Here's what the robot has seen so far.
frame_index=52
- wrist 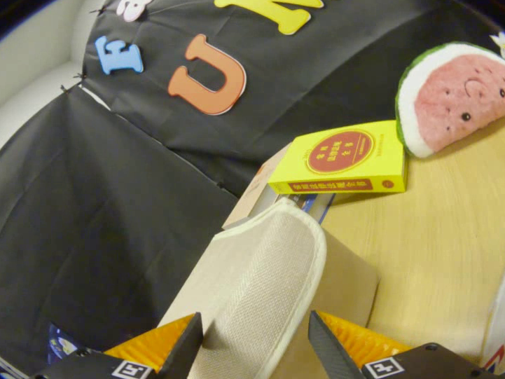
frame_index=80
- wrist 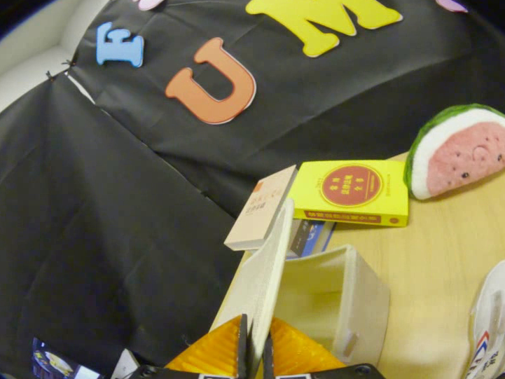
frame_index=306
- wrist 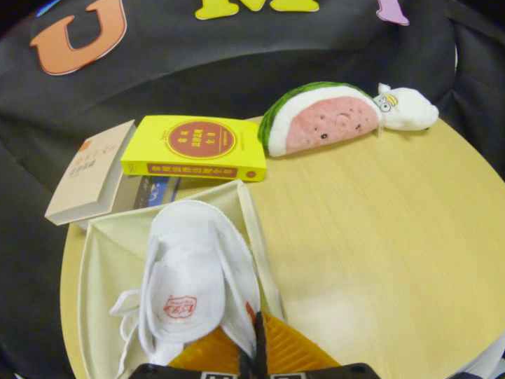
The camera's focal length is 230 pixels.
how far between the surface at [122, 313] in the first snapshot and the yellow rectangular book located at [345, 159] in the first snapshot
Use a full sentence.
In the real scene, the surface at [122, 313] in the first snapshot and the yellow rectangular book located at [345, 159] in the first snapshot are separated by 109.5 centimetres, point to point.
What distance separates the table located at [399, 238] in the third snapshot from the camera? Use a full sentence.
The table located at [399, 238] in the third snapshot lies at roughly 30.5 centimetres from the camera.
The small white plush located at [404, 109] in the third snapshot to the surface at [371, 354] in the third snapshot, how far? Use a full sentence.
The direct distance between the small white plush located at [404, 109] in the third snapshot and the surface at [371, 354] in the third snapshot works out to 59.6 centimetres.
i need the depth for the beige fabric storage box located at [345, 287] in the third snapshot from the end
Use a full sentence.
From where the picture was taken, the beige fabric storage box located at [345, 287] in the third snapshot from the end is about 16.8 centimetres away.
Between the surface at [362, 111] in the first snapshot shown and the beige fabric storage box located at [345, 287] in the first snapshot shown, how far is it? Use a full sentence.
The direct distance between the beige fabric storage box located at [345, 287] in the first snapshot shown and the surface at [362, 111] in the first snapshot shown works out to 58.1 centimetres.
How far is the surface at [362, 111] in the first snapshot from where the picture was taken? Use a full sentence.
The estimated depth of the surface at [362, 111] in the first snapshot from the camera is 55.9 centimetres.
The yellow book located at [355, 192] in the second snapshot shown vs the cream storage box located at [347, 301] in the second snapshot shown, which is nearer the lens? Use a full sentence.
Of the yellow book located at [355, 192] in the second snapshot shown and the cream storage box located at [347, 301] in the second snapshot shown, the camera is closer to the cream storage box.
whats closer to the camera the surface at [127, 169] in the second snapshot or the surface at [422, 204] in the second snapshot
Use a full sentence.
Between the surface at [422, 204] in the second snapshot and the surface at [127, 169] in the second snapshot, the nearer to the camera turns out to be the surface at [422, 204] in the second snapshot.
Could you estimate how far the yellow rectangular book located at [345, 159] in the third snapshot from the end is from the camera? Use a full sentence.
The distance between the lens and the yellow rectangular book located at [345, 159] in the third snapshot from the end is 37.2 centimetres.
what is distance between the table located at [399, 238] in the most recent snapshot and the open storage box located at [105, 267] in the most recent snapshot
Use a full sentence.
The real-world distance between the table located at [399, 238] in the most recent snapshot and the open storage box located at [105, 267] in the most recent snapshot is approximately 42.8 centimetres.
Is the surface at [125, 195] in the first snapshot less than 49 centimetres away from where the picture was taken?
No
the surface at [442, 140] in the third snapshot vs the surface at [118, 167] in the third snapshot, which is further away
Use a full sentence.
From the camera's viewpoint, the farther of the surface at [442, 140] in the third snapshot and the surface at [118, 167] in the third snapshot is the surface at [442, 140] in the third snapshot.
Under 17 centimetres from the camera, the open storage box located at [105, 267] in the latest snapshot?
No
